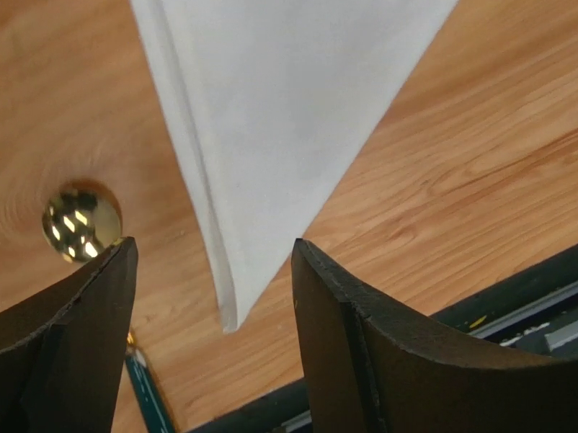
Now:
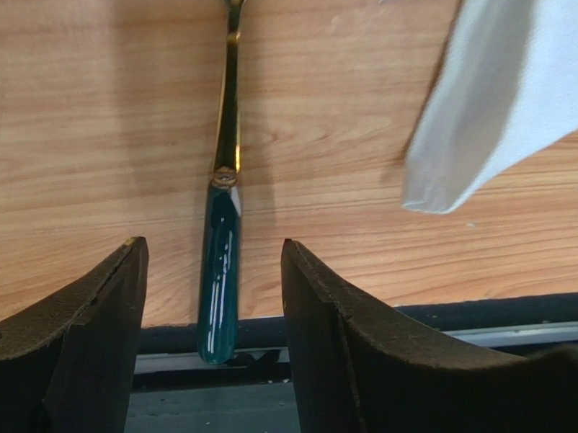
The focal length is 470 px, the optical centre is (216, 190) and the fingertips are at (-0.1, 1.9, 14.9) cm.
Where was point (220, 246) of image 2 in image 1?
[143, 392]
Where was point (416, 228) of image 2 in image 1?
[249, 339]
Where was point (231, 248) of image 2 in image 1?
[151, 390]
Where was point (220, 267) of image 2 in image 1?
[151, 405]
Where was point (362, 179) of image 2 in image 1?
[205, 323]
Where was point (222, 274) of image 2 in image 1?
[155, 408]
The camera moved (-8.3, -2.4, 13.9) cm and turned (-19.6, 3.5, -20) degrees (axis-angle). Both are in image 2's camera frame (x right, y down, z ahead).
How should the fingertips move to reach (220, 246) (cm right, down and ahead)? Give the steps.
In image 1: (143, 392)
Lens distortion: small
Corrected for the turn = (143, 392) rotated by (19.6, -3.5, 20) degrees = (85, 186)
Parallax in x = 85 - 220 = -135 px
Pixels from centre = 85 - 216 = -131 px
Depth = (focal length * move right - pixels from centre * move ahead) / parallax = (470 * (-8.3) - (-131) * 13.9) / (-135) = (-3901 - (-1820.9)) / (-135) = -2080.1 / (-135) = 15.4 cm
Right of the camera = (x - centre x) * depth / focal length = (220 - 216) * 15.4 / 470 = 0.1 cm
Down from the camera = (y - centre y) * depth / focal length = (246 - 190) * 15.4 / 470 = 1.8 cm
From the fingertips = (right, down, depth) - fingertips = (0.1, 1.8, 15.4) - (-0.1, 1.9, 14.9) = (0.2, -0.1, 0.5) cm
If I closed now, would that point be between the fingertips? yes
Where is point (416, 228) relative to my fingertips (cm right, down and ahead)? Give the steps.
In image 1: (249, 339)
Lens distortion: small
Corrected for the turn = (249, 339) rotated by (19.6, -3.5, 20) degrees = (196, 174)
Parallax in x = 196 - 416 = -220 px
Pixels from centre = 196 - 216 = -20 px
Depth = (focal length * move right - pixels from centre * move ahead) / parallax = (470 * (-8.3) - (-20) * 13.9) / (-220) = (-3901 - (-278)) / (-220) = -3623 / (-220) = 16.5 cm
Right of the camera = (x - centre x) * depth / focal length = (416 - 216) * 16.5 / 470 = 7.0 cm
Down from the camera = (y - centre y) * depth / focal length = (228 - 190) * 16.5 / 470 = 1.3 cm
From the fingertips = (right, down, depth) - fingertips = (7.0, 1.3, 16.5) - (-0.1, 1.9, 14.9) = (7.1, -0.6, 1.6) cm
If I closed now, would that point be between the fingertips? no
